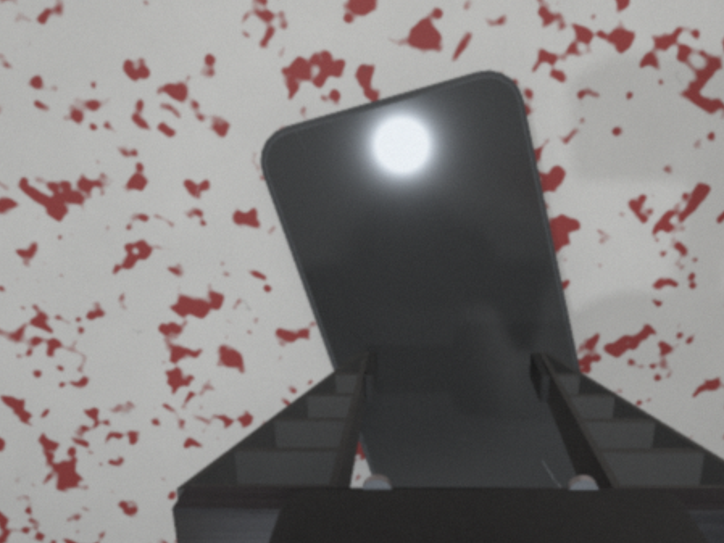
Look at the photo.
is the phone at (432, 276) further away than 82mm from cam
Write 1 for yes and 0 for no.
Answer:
1
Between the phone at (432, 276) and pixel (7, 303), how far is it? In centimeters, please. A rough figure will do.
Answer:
About 13cm
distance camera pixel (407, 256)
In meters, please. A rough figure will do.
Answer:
About 0.14m
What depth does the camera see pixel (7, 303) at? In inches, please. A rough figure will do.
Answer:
About 6in
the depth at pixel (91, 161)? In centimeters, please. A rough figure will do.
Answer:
About 15cm
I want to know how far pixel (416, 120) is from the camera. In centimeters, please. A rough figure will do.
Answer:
About 13cm
